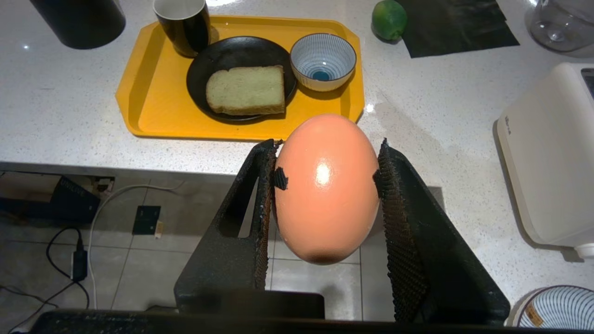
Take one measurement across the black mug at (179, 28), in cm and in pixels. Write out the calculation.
Real size ≈ 8.2 cm
Edges: (163, 28), (210, 28)
Size in pixels = 210 - 163 = 47 px
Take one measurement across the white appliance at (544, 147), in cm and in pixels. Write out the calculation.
Real size ≈ 23.5 cm
Edges: (544, 76), (544, 244)
Size in pixels = 244 - 76 = 168 px
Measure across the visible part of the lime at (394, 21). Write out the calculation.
Real size ≈ 6.8 cm
Edges: (371, 21), (407, 21)
Size in pixels = 407 - 371 = 36 px
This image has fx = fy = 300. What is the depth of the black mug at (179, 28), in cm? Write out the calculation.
Distance = focal length × real size / size in pixels = 300 × 8.2 / 47 = 52.3 cm
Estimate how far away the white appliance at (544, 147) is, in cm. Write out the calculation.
Distance = focal length × real size / size in pixels = 300 × 23.5 / 168 = 42.0 cm
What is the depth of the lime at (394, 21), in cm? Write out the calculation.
Distance = focal length × real size / size in pixels = 300 × 6.8 / 36 = 56.7 cm
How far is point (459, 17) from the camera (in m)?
0.669
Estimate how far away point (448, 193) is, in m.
0.483
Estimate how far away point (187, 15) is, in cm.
56.0
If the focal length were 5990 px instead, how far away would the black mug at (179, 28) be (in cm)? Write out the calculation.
Distance = focal length × real size / size in pixels = 5990 × 8.2 / 47 = 1045.1 cm
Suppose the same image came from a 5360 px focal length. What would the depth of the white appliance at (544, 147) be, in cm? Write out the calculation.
Distance = focal length × real size / size in pixels = 5360 × 23.5 / 168 = 749.8 cm
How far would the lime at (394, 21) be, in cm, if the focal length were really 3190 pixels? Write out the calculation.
Distance = focal length × real size / size in pixels = 3190 × 6.8 / 36 = 602.6 cm
